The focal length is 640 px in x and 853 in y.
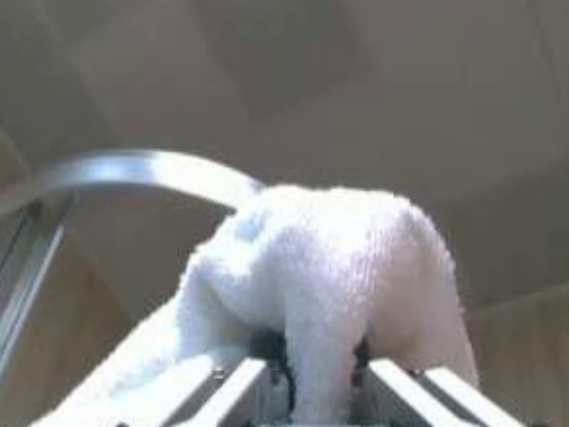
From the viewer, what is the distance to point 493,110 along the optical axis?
1.199 m

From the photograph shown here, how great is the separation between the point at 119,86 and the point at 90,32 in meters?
0.105

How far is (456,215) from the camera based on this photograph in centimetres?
134.3

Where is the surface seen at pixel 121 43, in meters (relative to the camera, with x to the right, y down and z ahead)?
(-0.330, -0.260, 1.267)

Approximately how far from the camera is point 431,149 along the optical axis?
1269mm

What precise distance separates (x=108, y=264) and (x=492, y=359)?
2.979ft

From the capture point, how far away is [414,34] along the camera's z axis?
1.144 metres

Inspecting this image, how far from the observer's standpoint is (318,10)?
1.155 meters

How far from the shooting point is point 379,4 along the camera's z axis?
44.42 inches

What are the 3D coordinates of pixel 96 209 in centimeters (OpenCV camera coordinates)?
(-43.3, -0.9, 146.1)

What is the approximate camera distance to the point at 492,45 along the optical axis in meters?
1.129

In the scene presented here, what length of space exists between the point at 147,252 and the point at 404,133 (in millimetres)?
649

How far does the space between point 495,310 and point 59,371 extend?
99.8 cm

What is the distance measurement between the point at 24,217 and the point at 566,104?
3.208 ft

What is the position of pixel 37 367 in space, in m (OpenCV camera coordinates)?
(-0.538, 0.250, 1.398)

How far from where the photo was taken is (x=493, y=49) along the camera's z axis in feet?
3.724

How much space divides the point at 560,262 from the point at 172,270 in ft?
2.866

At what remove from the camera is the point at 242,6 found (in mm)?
1176
